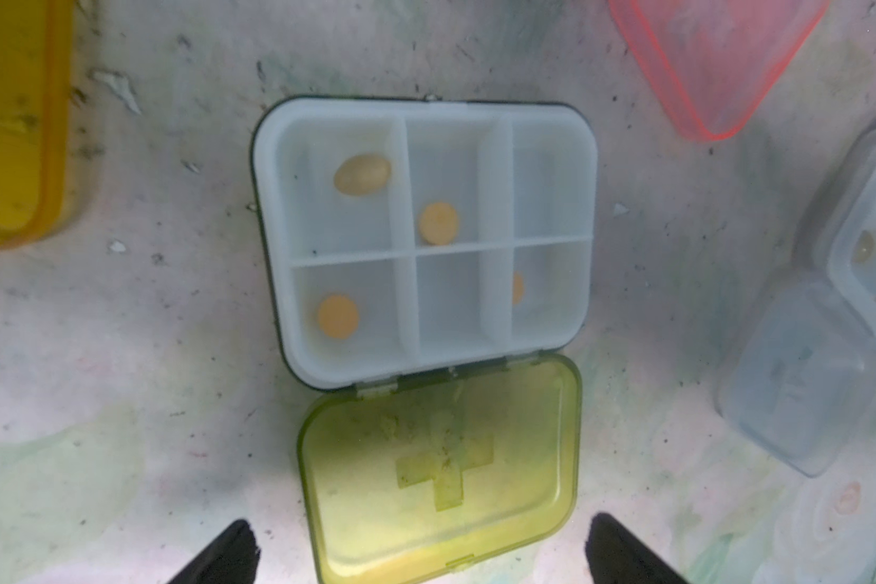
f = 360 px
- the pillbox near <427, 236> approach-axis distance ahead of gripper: 0.038 m
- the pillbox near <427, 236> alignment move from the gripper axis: right: 0.003 m, then up: 0.064 m
